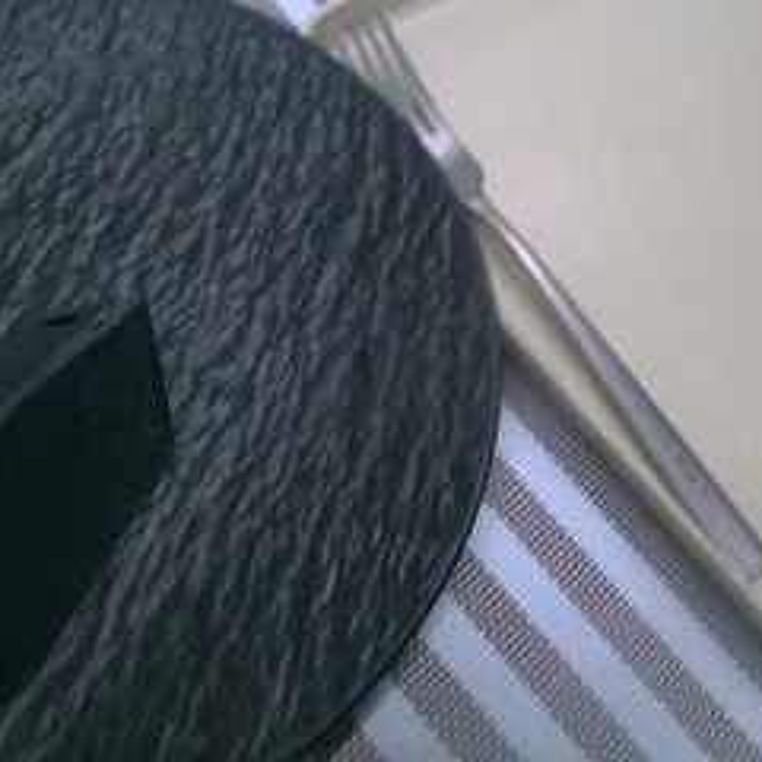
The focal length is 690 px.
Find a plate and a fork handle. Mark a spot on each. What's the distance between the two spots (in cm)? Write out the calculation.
Plate: pixel (80, 150), depth ~ 17.5 cm
Fork handle: pixel (703, 500), depth ~ 18.6 cm
Offset in the image plane ~ 18.7 cm
Depth offset = 18.6 - 17.5 = 1.1 cm
Distance = sqrt(offset in the image plane**2 + depth offset**2) = sqrt(18.7**2 + 1.1**2) = 18.7 cm
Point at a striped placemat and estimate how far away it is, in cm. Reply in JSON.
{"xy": [585, 658], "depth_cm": 17.0}
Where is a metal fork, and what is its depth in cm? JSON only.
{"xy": [366, 46], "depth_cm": 21.8}
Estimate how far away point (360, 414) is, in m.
0.161
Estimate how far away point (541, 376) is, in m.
0.192
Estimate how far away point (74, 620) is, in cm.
13.6
